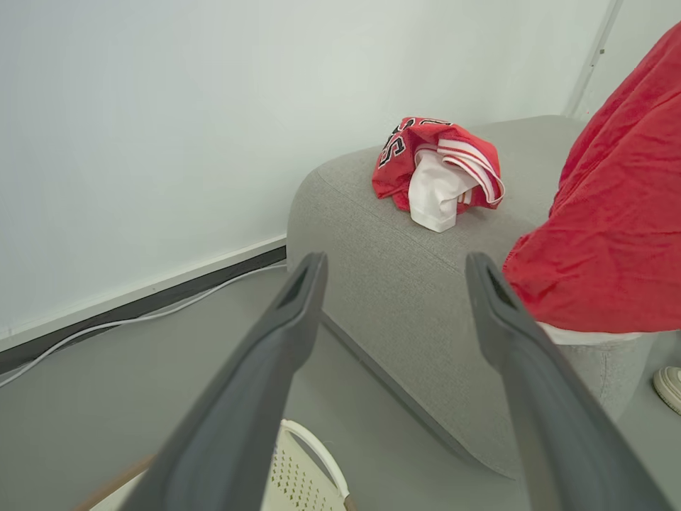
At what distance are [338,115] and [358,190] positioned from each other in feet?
0.973

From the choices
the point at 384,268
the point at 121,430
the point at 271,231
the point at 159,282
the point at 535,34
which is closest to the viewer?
the point at 384,268

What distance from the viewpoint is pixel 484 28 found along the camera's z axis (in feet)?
2.749

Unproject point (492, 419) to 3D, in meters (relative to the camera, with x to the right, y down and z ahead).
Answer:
(0.166, 0.180, 0.364)

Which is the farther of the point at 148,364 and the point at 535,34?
the point at 535,34

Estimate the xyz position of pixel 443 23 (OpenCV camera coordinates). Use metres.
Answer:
(0.229, -0.522, 0.728)

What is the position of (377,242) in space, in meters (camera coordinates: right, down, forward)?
(0.047, -0.017, 0.443)

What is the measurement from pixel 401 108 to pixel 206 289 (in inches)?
23.32

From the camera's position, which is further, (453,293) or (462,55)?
(462,55)

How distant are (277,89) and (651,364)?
90.6 cm

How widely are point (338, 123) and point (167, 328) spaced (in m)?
0.504

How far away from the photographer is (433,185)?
1.325 ft

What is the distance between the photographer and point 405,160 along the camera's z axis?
41.7 centimetres

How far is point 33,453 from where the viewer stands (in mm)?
462

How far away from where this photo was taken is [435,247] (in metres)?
0.401

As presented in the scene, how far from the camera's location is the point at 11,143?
0.423 metres

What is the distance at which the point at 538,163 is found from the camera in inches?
21.72

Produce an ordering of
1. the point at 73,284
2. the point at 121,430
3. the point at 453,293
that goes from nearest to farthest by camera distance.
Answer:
the point at 453,293 → the point at 121,430 → the point at 73,284

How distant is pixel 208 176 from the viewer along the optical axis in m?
0.608

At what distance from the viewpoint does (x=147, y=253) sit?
2.009 feet

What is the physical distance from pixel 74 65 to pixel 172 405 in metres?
0.459

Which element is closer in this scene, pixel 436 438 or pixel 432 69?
pixel 436 438

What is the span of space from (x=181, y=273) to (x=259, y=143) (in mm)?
276
